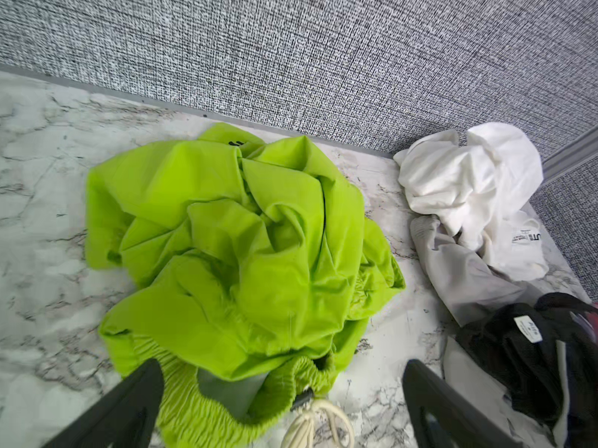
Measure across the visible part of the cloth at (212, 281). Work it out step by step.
True span: about 24.4 cm
Opposite edges: (104, 341), (363, 199)
Span in the image = sqrt((363 - 104)^2 + (341 - 199)^2) = 295 px
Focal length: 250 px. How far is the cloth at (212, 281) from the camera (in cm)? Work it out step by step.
Distance = focal length * true span / span in the image = 250 * 24.4 / 295 = 20.7 cm
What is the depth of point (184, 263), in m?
0.224
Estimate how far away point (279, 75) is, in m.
0.389
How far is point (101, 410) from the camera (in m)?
0.068
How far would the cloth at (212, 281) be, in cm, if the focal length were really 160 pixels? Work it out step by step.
Distance = focal length * true span / span in the image = 160 * 24.4 / 295 = 13.2 cm
